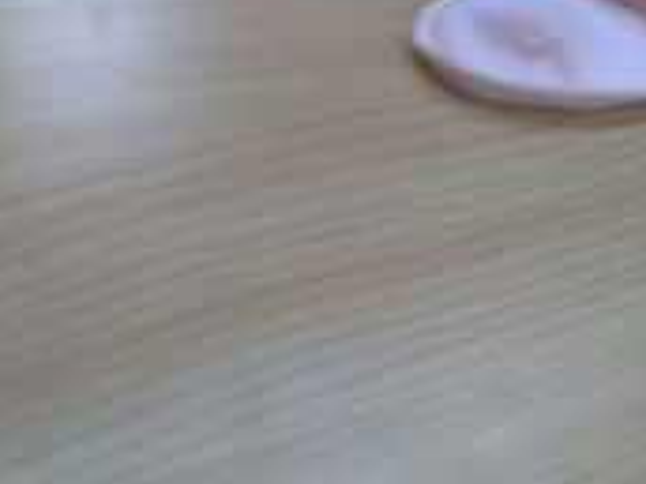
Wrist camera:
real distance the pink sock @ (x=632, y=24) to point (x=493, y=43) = 68 mm
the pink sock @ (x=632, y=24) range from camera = 300 mm
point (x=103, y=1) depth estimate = 245 mm
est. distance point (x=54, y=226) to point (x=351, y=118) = 93 mm
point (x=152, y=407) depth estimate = 162 mm
